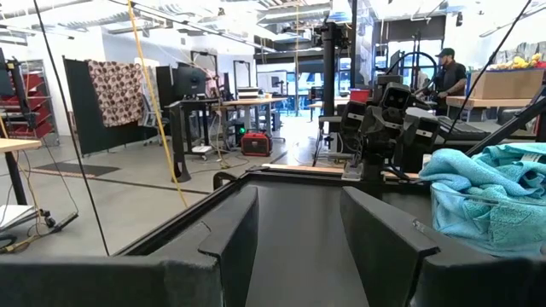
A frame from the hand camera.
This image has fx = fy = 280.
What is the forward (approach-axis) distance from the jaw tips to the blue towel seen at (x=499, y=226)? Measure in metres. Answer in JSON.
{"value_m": 0.242}

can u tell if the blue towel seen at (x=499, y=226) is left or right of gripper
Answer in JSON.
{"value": "right"}

